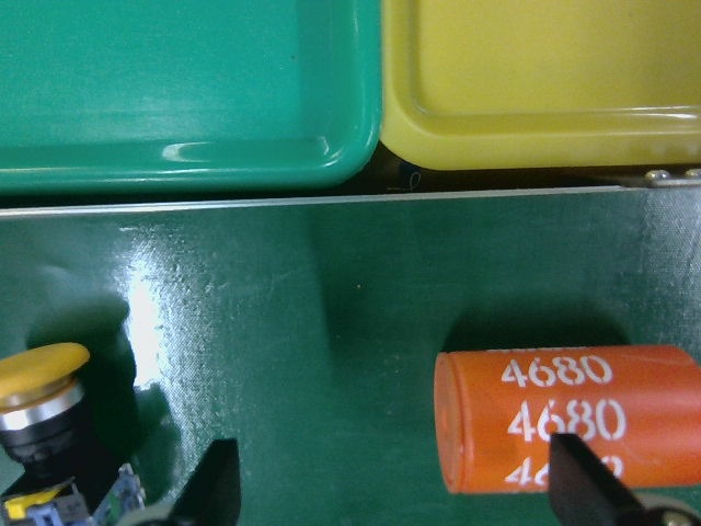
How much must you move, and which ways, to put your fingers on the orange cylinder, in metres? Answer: That's 0.075 metres to the right, 0.015 metres up and 0.002 metres forward.
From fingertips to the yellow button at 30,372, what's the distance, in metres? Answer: My estimate: 0.122 metres.
